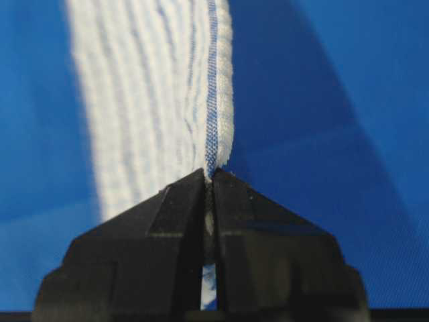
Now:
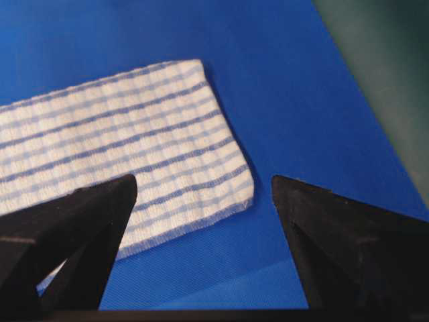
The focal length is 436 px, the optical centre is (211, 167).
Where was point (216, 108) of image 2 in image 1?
out of view
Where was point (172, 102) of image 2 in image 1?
out of view
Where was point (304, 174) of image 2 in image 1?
out of view
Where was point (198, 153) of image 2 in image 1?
out of view
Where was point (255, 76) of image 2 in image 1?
out of view
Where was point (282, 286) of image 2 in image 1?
out of view
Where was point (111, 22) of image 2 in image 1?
out of view
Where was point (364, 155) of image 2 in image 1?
out of view
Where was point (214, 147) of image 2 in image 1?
out of view
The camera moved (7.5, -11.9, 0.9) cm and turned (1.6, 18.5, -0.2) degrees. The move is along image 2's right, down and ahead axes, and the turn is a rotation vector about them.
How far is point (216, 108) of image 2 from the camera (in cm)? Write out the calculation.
In image 1: out of view, so can't triangulate
Estimated depth ≈ 35.5 cm
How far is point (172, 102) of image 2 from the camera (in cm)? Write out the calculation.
In image 1: out of view, so can't triangulate
Estimated depth ≈ 35.5 cm
